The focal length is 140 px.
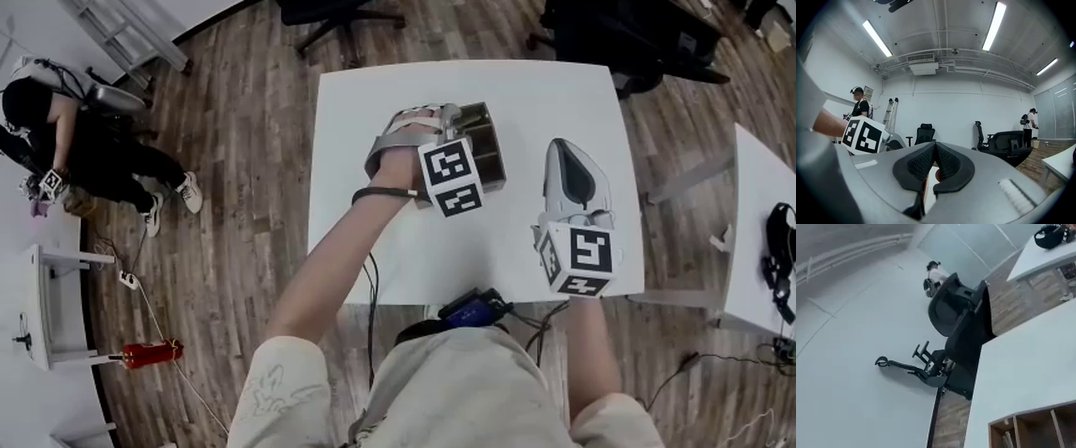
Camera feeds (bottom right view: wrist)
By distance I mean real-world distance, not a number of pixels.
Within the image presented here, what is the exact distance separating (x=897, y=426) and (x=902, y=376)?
8.200ft

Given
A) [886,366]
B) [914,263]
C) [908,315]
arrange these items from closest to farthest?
[886,366] < [908,315] < [914,263]

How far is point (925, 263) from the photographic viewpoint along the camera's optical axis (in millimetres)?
16309

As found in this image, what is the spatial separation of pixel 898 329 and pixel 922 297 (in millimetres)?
4260

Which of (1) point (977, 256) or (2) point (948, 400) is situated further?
(1) point (977, 256)

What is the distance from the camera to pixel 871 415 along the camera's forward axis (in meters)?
5.49

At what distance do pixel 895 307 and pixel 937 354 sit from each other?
17.130 feet

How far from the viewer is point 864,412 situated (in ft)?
17.86

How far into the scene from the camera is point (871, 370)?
6.78 metres

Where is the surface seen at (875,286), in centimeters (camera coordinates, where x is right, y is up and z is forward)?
(-401.4, 331.3, 1012.0)

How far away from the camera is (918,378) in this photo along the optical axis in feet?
25.48

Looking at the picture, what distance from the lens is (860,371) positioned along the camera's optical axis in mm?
6477

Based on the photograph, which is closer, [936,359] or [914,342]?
[936,359]

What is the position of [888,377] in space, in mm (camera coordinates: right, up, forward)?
(-2357, -1880, 6969)

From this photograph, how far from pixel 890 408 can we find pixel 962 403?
3287 mm

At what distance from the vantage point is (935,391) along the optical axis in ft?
25.45

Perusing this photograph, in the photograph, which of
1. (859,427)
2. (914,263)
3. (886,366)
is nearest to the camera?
(859,427)

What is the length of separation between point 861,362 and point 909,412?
3.19 metres

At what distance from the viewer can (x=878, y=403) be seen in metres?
5.96

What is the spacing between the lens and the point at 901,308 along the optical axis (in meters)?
10.32

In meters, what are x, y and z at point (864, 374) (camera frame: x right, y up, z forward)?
(-3.273, -1.551, 6.487)

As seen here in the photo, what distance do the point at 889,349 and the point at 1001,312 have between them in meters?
6.20

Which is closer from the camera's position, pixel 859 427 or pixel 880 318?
pixel 859 427
